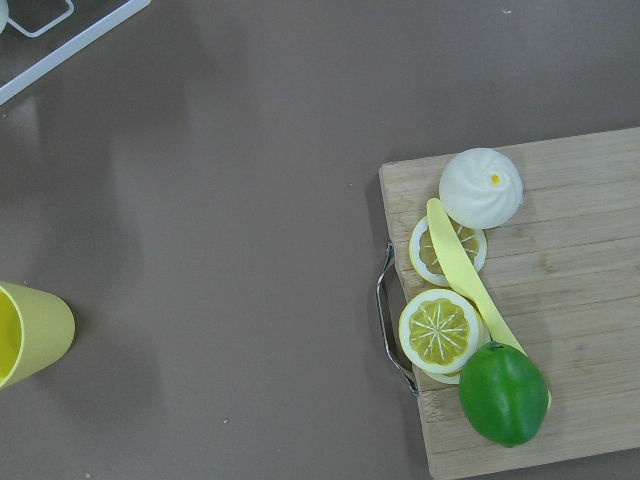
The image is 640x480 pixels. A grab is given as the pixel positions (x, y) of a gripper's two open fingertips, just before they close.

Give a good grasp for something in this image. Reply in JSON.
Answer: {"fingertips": [[470, 448], [518, 334]]}

